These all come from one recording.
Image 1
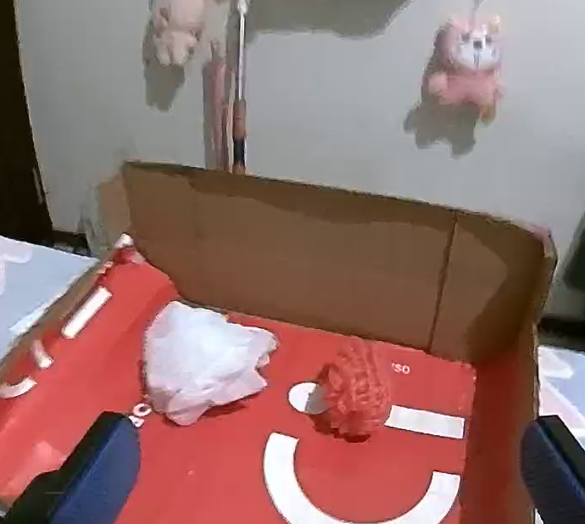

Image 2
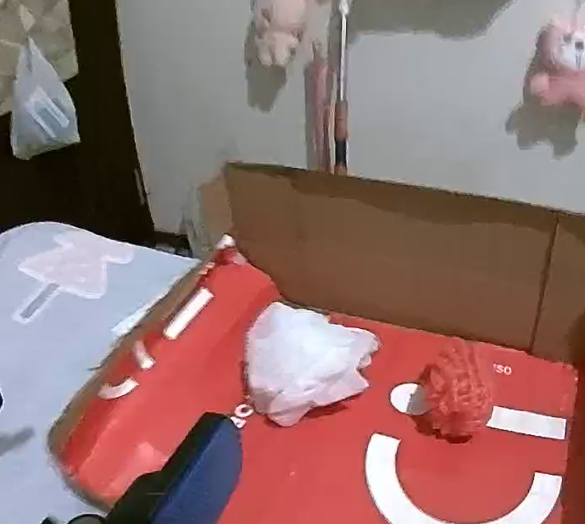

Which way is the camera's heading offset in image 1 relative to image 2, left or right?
right
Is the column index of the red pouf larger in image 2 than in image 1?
yes
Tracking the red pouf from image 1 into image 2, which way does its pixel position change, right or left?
right
